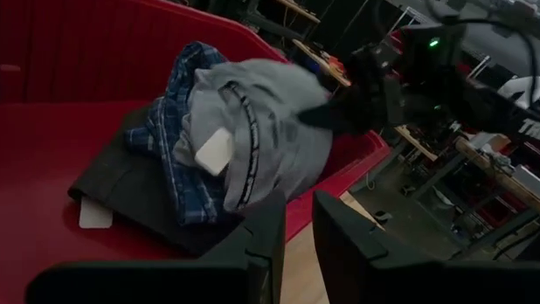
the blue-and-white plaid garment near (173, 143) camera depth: 35 cm.
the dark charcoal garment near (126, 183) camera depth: 35 cm.
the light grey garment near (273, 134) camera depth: 34 cm.
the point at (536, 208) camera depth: 188 cm.
